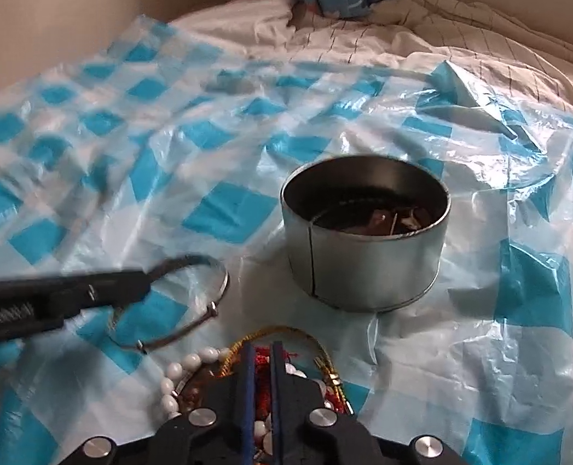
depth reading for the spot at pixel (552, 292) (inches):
5.7
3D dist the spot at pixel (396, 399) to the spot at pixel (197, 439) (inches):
4.2
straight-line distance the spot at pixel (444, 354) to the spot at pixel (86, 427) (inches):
7.1
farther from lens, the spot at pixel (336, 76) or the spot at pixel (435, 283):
spot at pixel (336, 76)
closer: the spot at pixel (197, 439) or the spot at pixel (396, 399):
spot at pixel (197, 439)
